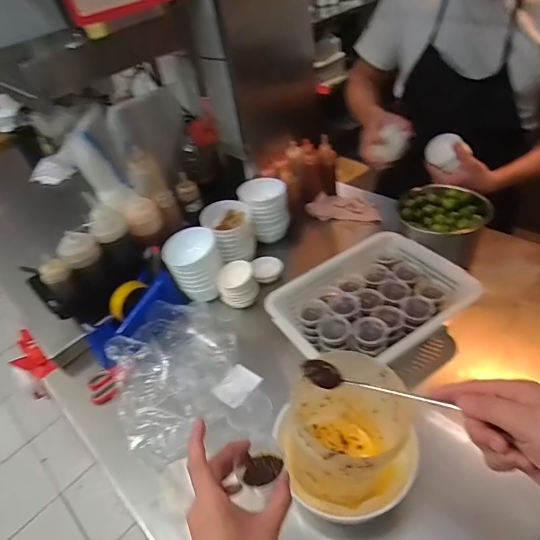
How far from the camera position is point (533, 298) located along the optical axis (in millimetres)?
814

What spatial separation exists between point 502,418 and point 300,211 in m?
0.775

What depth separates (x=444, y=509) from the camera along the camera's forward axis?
0.583 m

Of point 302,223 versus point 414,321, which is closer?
point 414,321

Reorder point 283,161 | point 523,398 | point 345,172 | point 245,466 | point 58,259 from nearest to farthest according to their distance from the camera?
point 523,398
point 245,466
point 58,259
point 283,161
point 345,172

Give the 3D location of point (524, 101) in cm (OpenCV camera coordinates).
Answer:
(54.5, -36.2, 87.7)

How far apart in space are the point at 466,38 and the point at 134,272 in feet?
2.790

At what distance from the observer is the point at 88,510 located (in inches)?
55.34

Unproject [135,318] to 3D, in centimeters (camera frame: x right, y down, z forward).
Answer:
(-26.5, 9.5, 80.3)

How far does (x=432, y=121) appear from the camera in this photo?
99.5 cm

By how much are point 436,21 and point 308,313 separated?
0.697 metres

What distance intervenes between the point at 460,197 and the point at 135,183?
0.682 meters

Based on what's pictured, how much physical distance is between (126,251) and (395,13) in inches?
31.38

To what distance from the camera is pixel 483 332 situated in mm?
825

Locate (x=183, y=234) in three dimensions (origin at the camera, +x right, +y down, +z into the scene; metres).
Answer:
(-0.181, -0.073, 0.853)

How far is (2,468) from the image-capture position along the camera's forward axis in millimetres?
1558

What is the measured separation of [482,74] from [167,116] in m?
0.691

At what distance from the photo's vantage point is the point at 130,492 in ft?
2.082

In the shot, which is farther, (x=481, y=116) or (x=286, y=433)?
(x=481, y=116)

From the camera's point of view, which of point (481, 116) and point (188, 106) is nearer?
point (481, 116)

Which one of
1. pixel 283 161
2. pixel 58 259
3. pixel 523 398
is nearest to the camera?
pixel 523 398

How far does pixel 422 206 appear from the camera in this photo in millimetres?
864

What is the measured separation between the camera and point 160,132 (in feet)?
3.100
